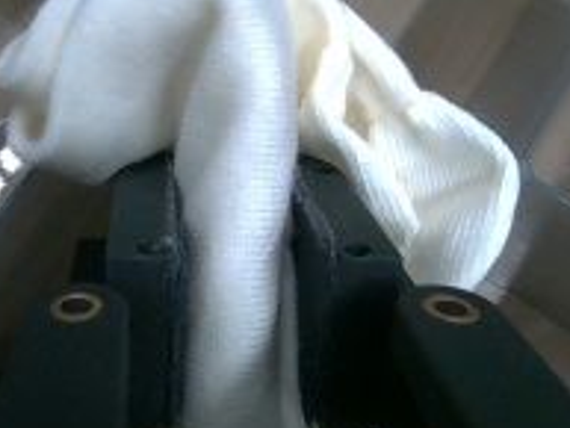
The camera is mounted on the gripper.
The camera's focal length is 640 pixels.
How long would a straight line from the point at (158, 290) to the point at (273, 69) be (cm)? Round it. They're about 3cm apart.
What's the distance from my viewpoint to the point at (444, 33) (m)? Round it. 0.16m or so.
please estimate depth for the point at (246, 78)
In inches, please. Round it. Somewhere near 3in.
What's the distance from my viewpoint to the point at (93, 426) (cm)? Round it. Its depth is about 5cm.
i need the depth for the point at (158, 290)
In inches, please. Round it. Somewhere near 3in.
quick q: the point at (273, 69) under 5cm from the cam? No.
